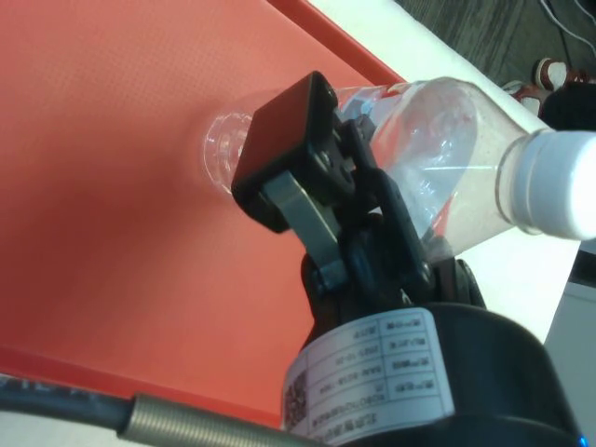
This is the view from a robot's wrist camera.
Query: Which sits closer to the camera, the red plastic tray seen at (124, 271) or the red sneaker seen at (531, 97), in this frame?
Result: The red plastic tray.
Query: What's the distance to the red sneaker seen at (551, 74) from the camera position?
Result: 161.9 cm.
